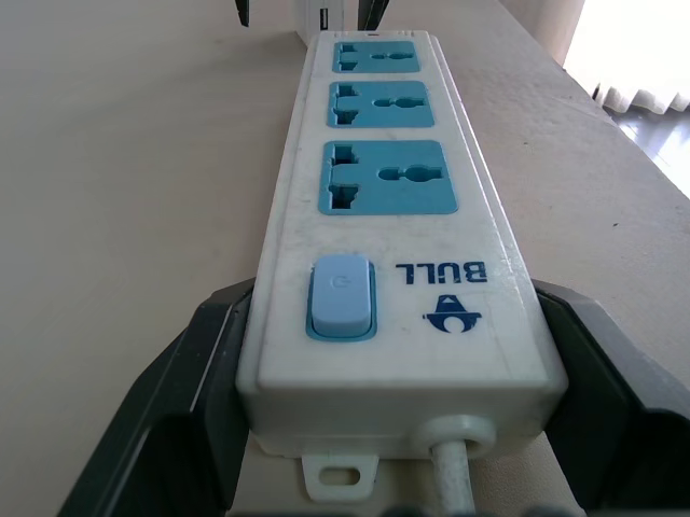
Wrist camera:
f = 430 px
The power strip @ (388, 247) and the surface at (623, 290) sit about 8.5 cm from each other.
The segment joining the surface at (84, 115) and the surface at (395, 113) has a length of 15.3 cm.
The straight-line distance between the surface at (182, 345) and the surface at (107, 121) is 16.7 cm.
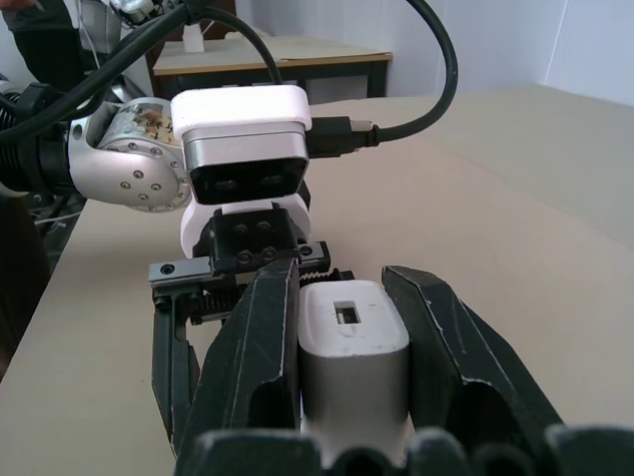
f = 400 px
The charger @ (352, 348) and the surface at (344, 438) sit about 1.9 cm from each other.
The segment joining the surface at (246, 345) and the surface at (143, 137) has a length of 19.3 cm.
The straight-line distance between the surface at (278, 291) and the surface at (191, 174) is 7.3 cm.
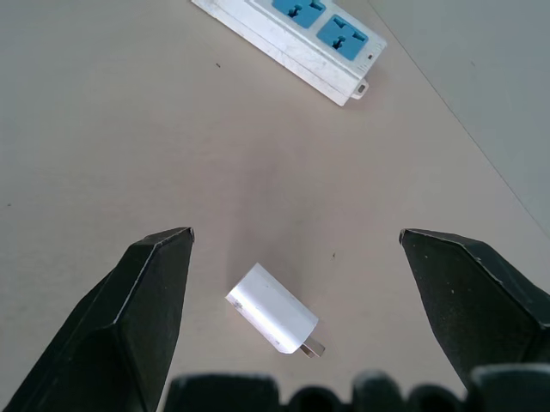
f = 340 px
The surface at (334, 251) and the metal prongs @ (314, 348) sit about 7.2 cm from each other.
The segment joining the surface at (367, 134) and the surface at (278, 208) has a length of 11.0 cm.
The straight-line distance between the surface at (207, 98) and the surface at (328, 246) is 14.0 cm.
